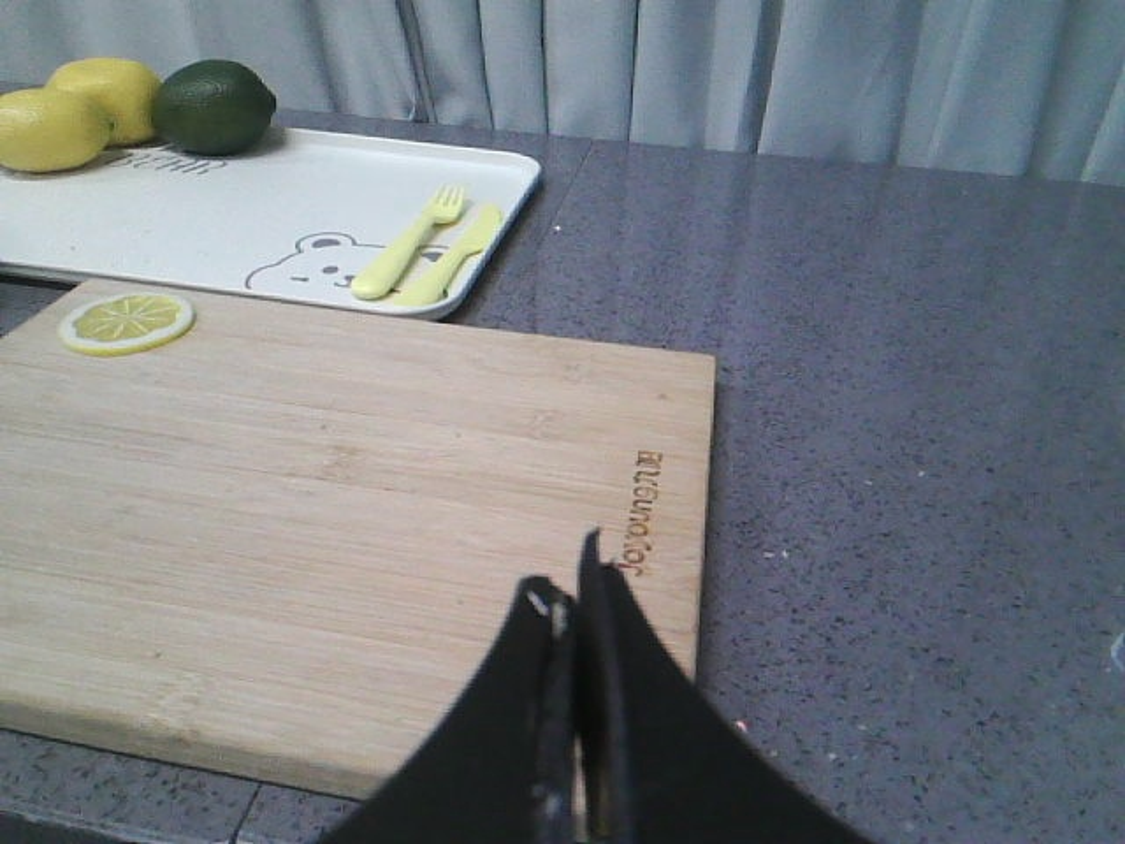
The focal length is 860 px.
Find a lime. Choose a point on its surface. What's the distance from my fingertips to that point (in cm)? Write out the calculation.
Where the fingertips would meet: pixel (579, 639), depth ≈ 11.7 cm
Lime: pixel (213, 109), depth ≈ 62.6 cm
Ahead = object depth - fingertip depth = 62.6 - 11.7 = 50.9 cm
Right of the fingertips ≈ -24.9 cm
Down from the fingertips ≈ -24.1 cm
Total distance = √(ahead² + right² + down²) = √(50.9² + (-24.9)² + (-24.1)²) = 61.6 cm
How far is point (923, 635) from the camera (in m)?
0.299
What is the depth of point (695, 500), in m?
0.327
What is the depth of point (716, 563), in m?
0.323
